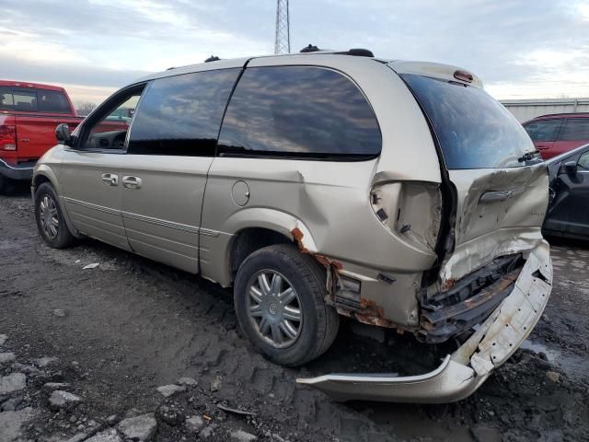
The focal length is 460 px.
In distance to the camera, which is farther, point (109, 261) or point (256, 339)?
point (109, 261)

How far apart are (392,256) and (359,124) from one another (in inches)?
29.1

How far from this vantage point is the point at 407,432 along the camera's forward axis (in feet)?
7.75

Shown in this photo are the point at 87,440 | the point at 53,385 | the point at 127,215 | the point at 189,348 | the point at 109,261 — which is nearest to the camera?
the point at 87,440

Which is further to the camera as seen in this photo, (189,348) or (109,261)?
(109,261)

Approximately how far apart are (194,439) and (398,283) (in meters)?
1.25

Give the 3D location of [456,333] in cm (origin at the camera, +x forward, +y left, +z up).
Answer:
(235, -84, -58)

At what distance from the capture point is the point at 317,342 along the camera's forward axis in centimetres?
259

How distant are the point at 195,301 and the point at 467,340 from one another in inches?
89.0

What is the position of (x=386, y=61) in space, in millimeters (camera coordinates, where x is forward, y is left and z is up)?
(2625, -533, 921)

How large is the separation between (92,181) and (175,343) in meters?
1.85

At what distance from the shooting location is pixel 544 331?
11.6 ft

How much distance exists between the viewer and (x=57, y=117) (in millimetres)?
8586

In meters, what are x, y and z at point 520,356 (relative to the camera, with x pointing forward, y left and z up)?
(3.08, -1.53, -0.92)

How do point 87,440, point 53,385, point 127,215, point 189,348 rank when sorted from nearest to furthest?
point 87,440, point 53,385, point 189,348, point 127,215

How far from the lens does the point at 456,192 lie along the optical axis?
2211 millimetres

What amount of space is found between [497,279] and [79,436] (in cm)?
249

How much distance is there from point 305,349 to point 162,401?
2.73 feet

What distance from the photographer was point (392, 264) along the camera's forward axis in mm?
2215

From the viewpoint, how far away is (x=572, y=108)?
13234 millimetres

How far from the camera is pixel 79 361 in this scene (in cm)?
282

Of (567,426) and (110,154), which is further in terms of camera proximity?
(110,154)

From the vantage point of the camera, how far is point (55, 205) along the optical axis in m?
4.89
